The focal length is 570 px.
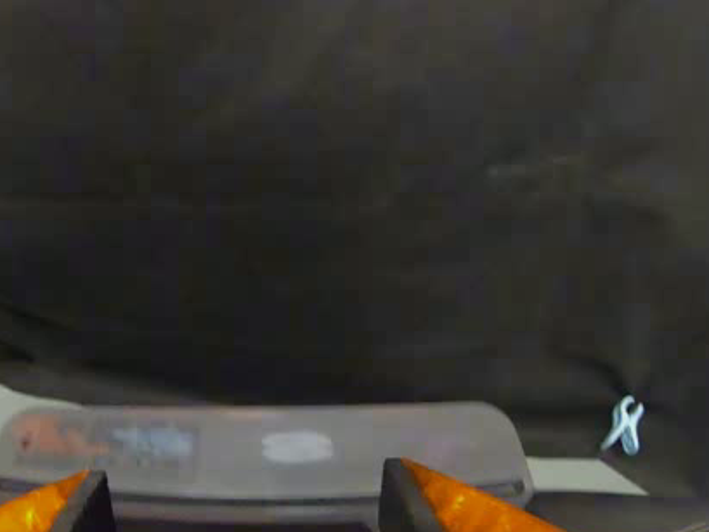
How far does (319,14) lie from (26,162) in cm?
49.6

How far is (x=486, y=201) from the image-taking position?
779mm

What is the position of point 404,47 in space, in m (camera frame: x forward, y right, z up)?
(0.619, 0.068, 0.290)

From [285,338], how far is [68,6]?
2.328 feet

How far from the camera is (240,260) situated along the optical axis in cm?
86.5

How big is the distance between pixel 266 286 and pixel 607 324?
60.8cm

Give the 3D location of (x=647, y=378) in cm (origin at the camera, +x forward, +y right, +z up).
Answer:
(101.6, 59.9, -25.4)

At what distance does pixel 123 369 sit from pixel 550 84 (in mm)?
1034

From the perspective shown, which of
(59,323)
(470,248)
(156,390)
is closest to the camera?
(470,248)

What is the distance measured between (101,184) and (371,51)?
44.4 centimetres

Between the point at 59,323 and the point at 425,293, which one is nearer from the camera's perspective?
the point at 425,293

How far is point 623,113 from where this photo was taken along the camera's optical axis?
0.67 m

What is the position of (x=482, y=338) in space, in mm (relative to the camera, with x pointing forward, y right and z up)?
(984, 230, -146)

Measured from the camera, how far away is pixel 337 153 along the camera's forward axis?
28.52 inches

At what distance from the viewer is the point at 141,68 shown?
2.063 feet

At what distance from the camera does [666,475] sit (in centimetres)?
106.6

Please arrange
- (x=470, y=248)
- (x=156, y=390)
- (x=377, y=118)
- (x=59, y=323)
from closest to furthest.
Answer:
1. (x=377, y=118)
2. (x=470, y=248)
3. (x=59, y=323)
4. (x=156, y=390)

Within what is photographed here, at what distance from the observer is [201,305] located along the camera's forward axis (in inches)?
37.36

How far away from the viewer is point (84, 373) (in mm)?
1201

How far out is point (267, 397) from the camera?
114.4 centimetres

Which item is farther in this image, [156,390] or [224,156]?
[156,390]

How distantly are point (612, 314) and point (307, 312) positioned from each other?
1.760 feet
